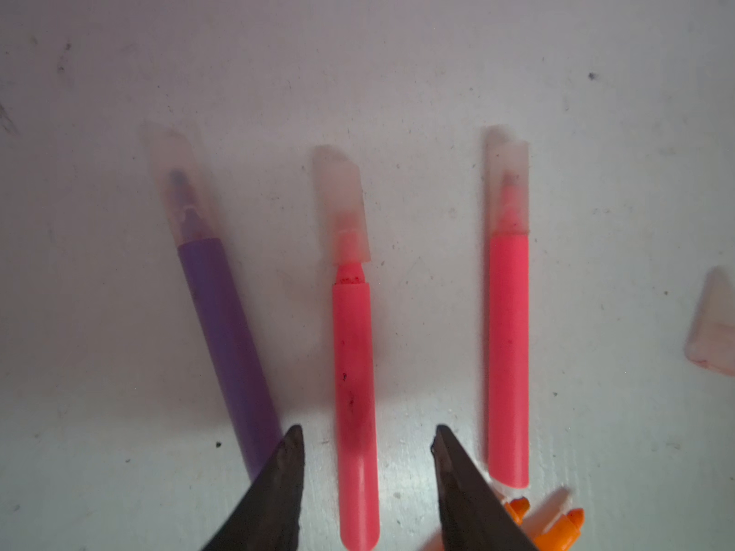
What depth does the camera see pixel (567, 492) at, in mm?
138 mm.
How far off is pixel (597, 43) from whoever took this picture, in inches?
It's 5.5 in away.
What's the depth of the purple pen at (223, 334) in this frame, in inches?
Around 4.5 in.
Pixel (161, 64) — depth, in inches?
It's roughly 4.7 in from the lens.
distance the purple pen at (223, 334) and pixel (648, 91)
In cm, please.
21.1 cm
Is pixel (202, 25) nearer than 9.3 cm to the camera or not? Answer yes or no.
no
